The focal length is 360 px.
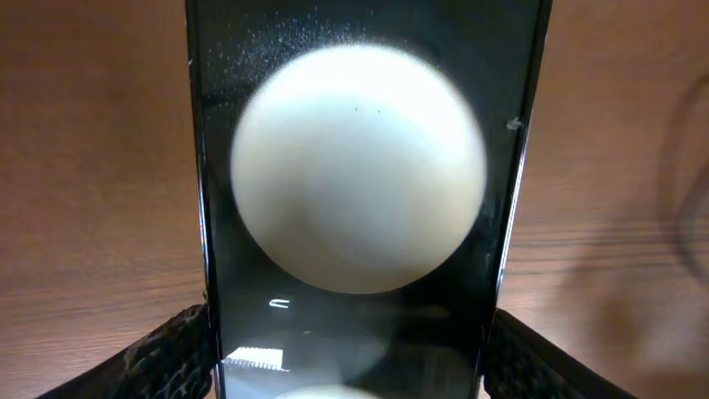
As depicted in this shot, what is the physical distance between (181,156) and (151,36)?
86 mm

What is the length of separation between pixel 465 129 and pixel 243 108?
0.05m

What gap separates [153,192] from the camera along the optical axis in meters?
0.25

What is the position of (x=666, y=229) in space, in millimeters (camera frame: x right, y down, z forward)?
(249, 23, 284)

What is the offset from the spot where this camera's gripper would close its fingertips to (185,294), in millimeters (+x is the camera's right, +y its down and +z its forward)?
(-119, 33, 159)

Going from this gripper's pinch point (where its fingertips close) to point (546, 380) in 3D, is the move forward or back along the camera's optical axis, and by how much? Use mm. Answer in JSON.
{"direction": "back", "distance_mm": 27}

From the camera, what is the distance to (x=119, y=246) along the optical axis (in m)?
0.25

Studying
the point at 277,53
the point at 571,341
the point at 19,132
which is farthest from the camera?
the point at 571,341

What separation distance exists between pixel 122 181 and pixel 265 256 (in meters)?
0.22

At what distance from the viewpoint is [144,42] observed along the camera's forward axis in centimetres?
24.7

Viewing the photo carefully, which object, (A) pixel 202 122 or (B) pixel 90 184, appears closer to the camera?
(A) pixel 202 122

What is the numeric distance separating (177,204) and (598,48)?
0.34 metres

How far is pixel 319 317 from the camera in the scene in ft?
0.30

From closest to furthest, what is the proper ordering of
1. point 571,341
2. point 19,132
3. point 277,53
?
point 277,53, point 19,132, point 571,341

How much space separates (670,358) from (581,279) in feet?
0.34

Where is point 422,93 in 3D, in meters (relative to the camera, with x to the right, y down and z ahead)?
(0.014, -0.022, 0.074)

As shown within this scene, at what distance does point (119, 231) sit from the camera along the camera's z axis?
9.80 inches

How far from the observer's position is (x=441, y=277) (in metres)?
0.09

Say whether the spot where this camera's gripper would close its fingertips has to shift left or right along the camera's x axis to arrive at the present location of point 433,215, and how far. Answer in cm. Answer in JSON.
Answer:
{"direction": "right", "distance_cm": 1.9}

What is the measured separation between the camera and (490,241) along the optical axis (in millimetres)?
85

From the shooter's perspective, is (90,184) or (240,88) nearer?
(240,88)

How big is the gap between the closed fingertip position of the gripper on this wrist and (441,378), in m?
0.03

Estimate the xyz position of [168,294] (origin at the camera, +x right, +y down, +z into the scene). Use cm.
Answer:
(-13.2, 6.6, 25.3)

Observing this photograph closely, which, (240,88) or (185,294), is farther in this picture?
(185,294)

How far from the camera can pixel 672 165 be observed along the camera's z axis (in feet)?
0.93

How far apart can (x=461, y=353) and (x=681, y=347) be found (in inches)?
12.45

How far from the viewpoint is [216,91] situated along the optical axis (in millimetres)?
76
